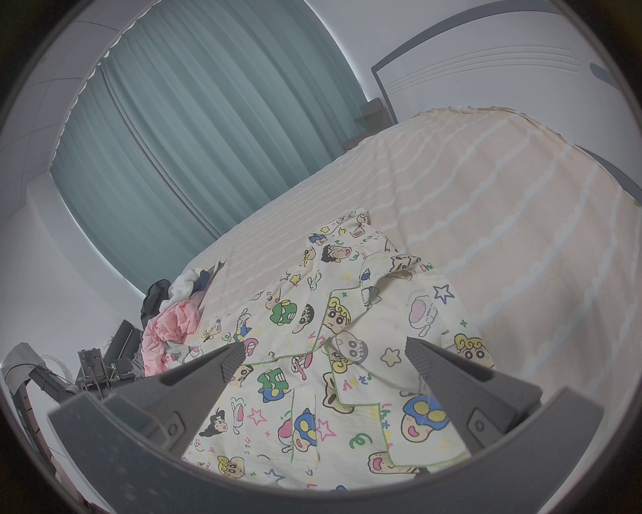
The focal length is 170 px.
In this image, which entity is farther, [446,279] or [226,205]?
[226,205]

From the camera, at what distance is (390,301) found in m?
0.216

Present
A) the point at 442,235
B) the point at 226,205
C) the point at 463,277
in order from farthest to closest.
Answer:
the point at 226,205 > the point at 442,235 > the point at 463,277

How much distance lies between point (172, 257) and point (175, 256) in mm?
55

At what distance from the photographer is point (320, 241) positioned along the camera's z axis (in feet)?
1.186

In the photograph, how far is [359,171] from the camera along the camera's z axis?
0.596m

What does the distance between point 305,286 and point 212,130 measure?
145.9 centimetres

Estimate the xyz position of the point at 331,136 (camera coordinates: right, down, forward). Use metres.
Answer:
(0.085, -0.988, 1.242)

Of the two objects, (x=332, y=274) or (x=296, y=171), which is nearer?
(x=332, y=274)

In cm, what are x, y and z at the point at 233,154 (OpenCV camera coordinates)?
(-67.8, -80.0, 113.5)

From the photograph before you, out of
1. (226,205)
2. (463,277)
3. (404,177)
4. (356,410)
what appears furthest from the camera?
(226,205)

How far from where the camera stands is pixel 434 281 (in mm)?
189

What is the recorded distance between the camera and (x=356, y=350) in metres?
0.196

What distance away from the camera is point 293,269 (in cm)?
36.0

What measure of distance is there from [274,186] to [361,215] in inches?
47.34

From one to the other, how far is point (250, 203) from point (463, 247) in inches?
59.19

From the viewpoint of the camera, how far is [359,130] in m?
1.259

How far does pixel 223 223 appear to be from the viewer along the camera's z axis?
56.54 inches

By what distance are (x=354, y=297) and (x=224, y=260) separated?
672mm

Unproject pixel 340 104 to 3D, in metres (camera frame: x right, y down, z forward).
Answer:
(0.159, -1.220, 1.107)

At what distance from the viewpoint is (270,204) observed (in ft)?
3.525

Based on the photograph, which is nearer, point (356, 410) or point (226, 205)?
point (356, 410)

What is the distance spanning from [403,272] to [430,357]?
0.566 feet
